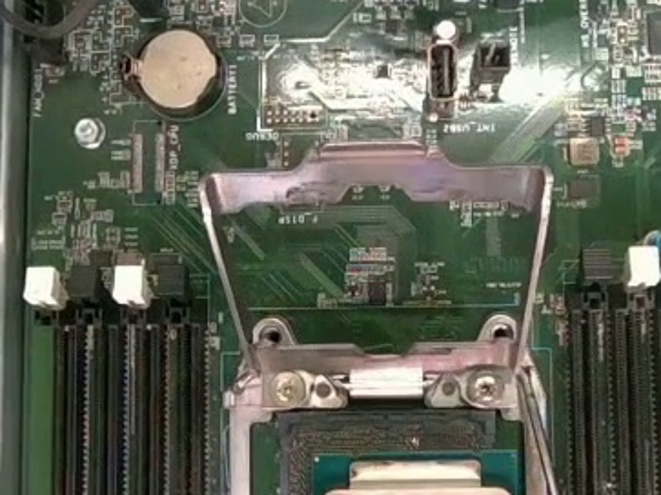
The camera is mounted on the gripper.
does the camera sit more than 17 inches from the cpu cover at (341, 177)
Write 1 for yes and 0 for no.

0

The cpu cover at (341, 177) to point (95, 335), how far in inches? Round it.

3 inches

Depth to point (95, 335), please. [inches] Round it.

7 inches

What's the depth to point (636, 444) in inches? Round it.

6 inches

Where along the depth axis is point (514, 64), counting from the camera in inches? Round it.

7 inches

